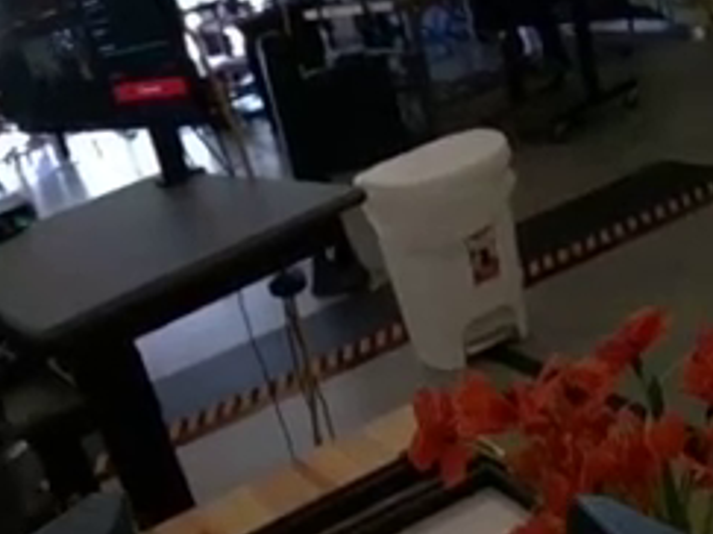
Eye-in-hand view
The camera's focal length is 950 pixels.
> closer to camera: the point at (432, 247) or the point at (186, 124)?
A) the point at (186, 124) B) the point at (432, 247)
A)
> By what amount is the point at (365, 271) deeper than the point at (688, 467)?
A) 0.96 meters B) 1.77 meters C) 3.24 meters
C)
> what is distance of the point at (309, 24) to the camera
A) 3.15 meters B) 6.92 meters C) 4.67 meters D) 2.13 meters
C)
> Depth of the point at (68, 291) from the viewer?
A) 2.45 meters B) 5.36 meters C) 1.12 meters
C)
> How much distance separates the camera from the point at (497, 209)?
A) 2.71 meters B) 5.45 meters C) 3.84 meters
A)
> The point at (68, 291) from the point at (688, 467), distance?
A) 1.71 meters B) 3.25 meters C) 0.90 meters D) 0.47 meters
C)
